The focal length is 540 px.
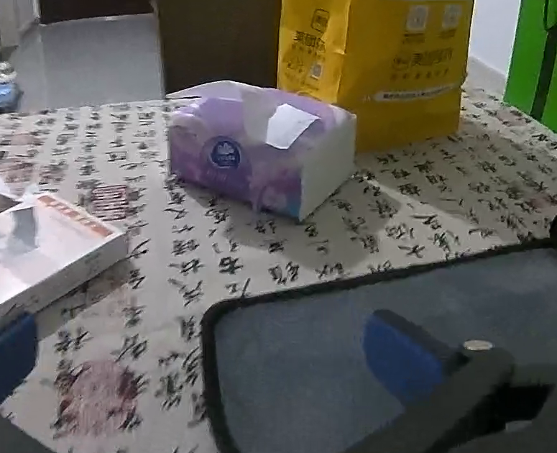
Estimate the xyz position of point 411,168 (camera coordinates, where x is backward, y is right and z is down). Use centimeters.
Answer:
(-50.2, 12.8, -5.3)

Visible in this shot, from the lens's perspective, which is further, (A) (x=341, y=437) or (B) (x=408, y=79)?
(B) (x=408, y=79)

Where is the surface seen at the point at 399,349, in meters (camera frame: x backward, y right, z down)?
(-0.126, 0.030, 0.030)

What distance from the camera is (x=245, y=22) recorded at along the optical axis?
43.98 inches

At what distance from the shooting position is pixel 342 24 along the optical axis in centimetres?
45.2

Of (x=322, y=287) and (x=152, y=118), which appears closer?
(x=322, y=287)

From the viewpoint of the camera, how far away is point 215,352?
293 mm

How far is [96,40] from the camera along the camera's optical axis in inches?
141.93

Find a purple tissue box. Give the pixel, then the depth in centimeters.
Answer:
[261,147], 39.2 centimeters

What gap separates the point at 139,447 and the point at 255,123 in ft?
0.804

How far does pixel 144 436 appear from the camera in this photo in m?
0.249

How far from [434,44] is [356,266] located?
233 millimetres

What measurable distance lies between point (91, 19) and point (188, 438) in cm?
459.2

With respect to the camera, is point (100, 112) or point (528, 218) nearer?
point (528, 218)

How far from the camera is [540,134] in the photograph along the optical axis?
1.936 feet

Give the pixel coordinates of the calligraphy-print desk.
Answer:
(135, 351)

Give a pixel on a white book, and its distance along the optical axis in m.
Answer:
(14, 265), 0.316 m

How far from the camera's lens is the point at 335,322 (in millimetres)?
311

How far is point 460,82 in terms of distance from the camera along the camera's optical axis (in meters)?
0.530

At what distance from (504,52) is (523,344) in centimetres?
127.8
